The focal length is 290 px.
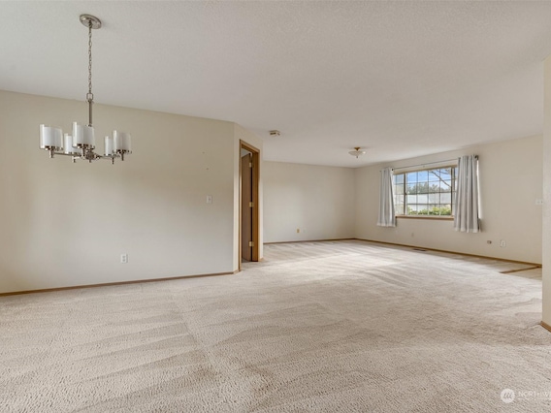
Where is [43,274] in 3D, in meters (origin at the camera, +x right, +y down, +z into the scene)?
(-2.85, 0.84, 3.38)

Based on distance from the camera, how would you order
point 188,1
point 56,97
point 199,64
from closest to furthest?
1. point 188,1
2. point 199,64
3. point 56,97

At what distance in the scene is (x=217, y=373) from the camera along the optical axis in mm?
1792

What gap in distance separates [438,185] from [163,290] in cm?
672

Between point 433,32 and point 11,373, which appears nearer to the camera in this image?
point 11,373

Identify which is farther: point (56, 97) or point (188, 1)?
point (56, 97)

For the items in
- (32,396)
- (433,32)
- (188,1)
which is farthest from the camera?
(433,32)

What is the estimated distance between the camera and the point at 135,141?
3841 mm

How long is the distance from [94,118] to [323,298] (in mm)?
3641

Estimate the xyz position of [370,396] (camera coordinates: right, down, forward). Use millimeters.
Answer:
(519, 1049, 1617)

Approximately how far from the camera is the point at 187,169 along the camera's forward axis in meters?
4.16

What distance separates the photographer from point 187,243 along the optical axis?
13.6 feet

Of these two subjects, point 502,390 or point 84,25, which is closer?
point 502,390

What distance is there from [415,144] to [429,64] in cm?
374

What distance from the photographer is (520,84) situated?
3242 millimetres

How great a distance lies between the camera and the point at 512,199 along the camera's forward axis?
5751mm

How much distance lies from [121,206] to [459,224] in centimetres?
672

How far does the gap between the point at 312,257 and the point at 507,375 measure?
4275 millimetres

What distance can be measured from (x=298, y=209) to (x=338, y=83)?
5.67 metres

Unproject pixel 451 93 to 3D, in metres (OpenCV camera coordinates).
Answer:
(2.03, -1.31, 3.43)

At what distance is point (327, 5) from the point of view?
1.92 m

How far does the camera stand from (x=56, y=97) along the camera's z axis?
3.43 meters

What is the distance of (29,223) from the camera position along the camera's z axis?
3.31 meters
